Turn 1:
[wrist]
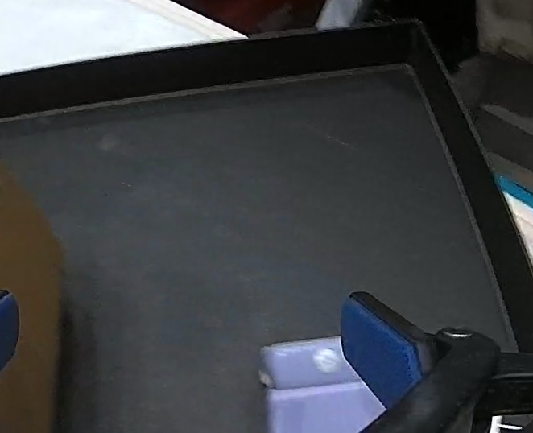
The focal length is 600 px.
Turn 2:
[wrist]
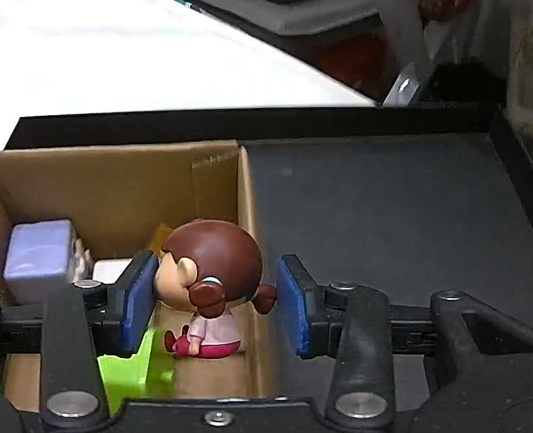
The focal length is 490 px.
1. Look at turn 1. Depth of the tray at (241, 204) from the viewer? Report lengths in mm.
289
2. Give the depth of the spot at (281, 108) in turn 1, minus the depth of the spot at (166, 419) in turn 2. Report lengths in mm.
264
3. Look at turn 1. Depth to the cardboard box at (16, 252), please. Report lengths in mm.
198
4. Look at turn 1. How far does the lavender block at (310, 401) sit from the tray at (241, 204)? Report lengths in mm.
119
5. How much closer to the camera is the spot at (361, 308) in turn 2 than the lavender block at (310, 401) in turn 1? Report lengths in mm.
104
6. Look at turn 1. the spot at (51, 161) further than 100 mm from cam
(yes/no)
yes
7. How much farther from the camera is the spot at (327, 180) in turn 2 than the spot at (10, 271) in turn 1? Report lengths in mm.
161
